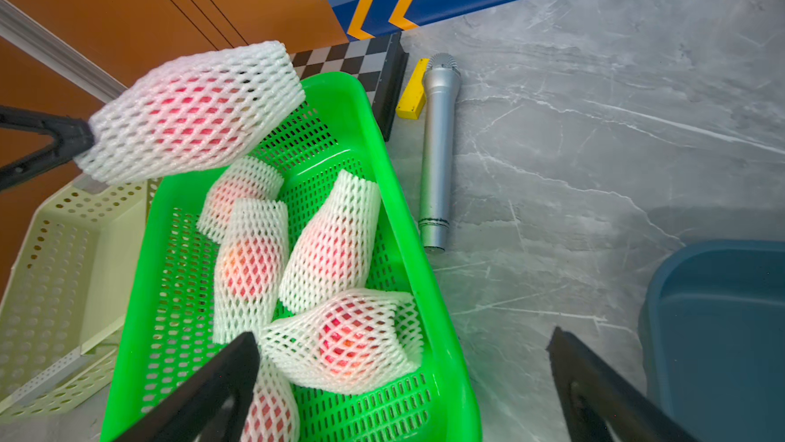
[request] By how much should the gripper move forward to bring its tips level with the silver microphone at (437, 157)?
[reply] 23.3 centimeters
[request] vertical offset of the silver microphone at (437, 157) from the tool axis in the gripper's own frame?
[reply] 3.6 centimeters down
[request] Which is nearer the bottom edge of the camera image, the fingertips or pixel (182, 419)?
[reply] pixel (182, 419)
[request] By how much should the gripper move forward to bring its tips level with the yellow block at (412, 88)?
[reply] 34.8 centimeters
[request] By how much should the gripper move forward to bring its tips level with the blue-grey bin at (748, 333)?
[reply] 7.3 centimeters
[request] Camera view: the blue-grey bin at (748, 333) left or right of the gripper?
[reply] right
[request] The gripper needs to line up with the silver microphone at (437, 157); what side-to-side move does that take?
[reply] 3.2 centimeters right
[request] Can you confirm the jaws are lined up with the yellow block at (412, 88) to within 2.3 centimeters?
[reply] yep
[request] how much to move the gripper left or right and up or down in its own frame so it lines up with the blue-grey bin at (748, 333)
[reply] 22.6 centimeters right, 8.6 centimeters down
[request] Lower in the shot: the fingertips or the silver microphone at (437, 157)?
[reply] the fingertips
